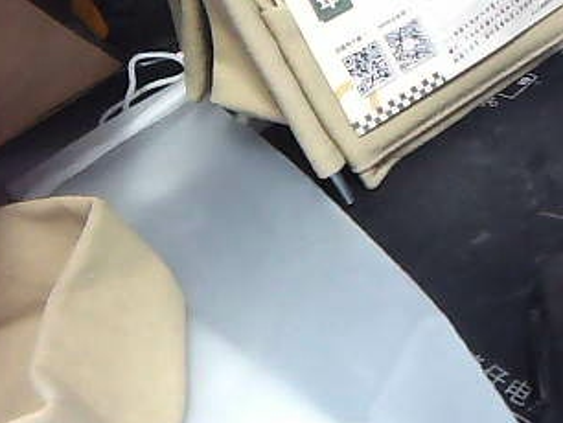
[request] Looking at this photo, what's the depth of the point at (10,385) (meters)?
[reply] 0.315 meters
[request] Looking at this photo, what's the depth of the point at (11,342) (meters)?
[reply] 0.331 meters
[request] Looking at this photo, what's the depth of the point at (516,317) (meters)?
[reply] 0.273 meters
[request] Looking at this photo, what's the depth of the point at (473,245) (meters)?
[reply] 0.304 meters
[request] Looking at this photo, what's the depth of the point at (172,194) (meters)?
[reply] 0.377 meters
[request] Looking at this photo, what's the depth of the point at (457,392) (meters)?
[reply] 0.254 meters
